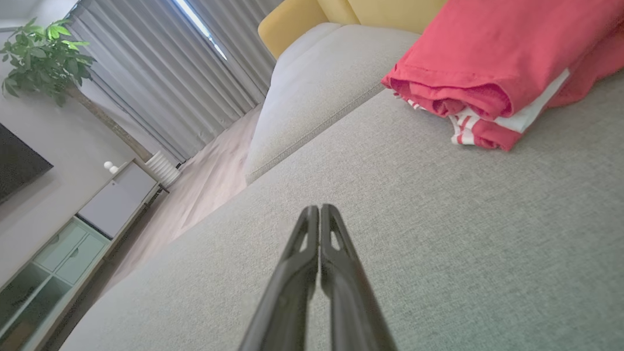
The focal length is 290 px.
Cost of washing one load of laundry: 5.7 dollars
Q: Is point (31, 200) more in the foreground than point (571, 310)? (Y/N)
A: N
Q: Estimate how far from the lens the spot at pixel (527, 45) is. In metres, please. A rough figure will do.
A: 0.2 metres
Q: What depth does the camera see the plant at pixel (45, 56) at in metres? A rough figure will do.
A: 2.5 metres
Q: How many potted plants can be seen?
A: One plant.
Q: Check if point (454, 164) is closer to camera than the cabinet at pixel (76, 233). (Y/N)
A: Y
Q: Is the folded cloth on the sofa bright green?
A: No, the folded cloth on the sofa is red with some white.
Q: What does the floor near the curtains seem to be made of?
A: It seems to be made of wood or wood-look planks.
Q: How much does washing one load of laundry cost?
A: Washing one load of laundry costs 5.7 dollars.
